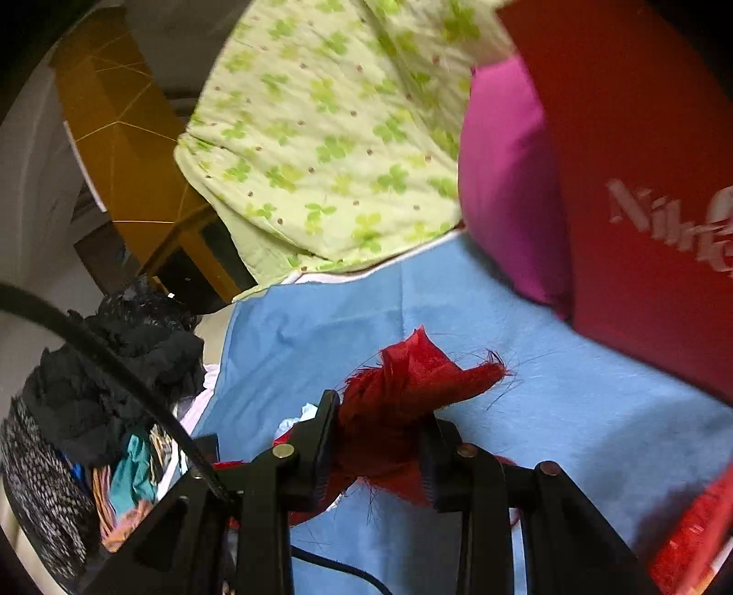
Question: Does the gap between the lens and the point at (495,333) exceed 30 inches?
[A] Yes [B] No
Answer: B

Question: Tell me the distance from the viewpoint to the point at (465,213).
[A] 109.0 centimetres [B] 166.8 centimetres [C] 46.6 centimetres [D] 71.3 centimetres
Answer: C

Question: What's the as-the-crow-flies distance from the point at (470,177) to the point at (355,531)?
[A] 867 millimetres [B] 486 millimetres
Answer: B

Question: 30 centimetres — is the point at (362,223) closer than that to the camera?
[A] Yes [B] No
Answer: B

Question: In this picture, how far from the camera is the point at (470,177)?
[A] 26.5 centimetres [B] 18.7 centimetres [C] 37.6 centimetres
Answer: C

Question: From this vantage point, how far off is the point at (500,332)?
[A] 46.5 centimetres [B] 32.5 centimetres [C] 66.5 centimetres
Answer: B

